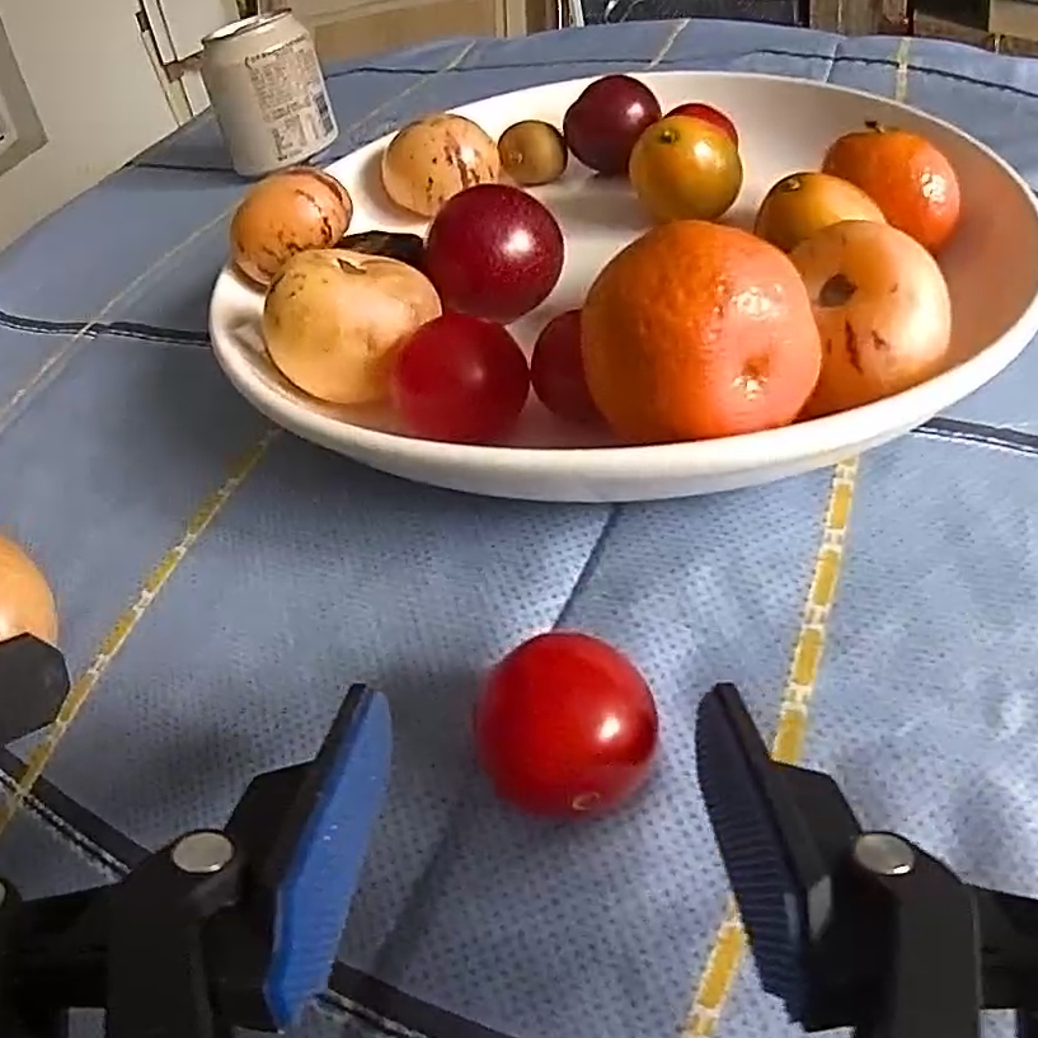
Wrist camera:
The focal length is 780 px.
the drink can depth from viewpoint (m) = 0.362
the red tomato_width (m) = 0.030
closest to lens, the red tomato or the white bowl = red tomato
